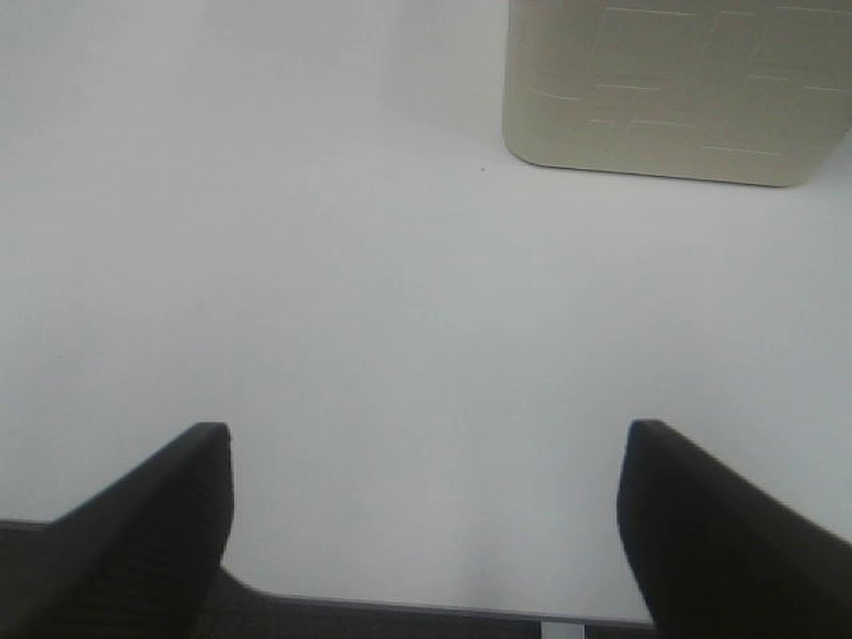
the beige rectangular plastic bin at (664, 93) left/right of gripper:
Right
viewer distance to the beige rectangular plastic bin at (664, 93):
39.1 centimetres
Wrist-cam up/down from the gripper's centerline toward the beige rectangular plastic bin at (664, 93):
Up
